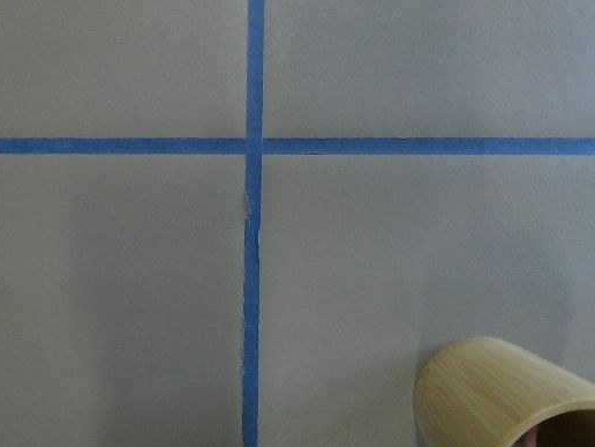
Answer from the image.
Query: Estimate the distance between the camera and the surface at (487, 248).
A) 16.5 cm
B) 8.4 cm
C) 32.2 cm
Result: C) 32.2 cm
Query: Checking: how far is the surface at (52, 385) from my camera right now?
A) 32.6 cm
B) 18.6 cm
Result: A) 32.6 cm
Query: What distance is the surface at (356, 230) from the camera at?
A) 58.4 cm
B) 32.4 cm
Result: B) 32.4 cm
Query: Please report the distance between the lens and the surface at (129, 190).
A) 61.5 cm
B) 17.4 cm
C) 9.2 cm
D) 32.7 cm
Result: D) 32.7 cm
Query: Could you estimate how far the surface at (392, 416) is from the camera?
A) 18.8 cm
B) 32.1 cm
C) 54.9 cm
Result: B) 32.1 cm
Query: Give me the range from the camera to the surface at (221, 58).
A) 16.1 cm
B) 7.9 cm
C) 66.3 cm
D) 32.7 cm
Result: D) 32.7 cm
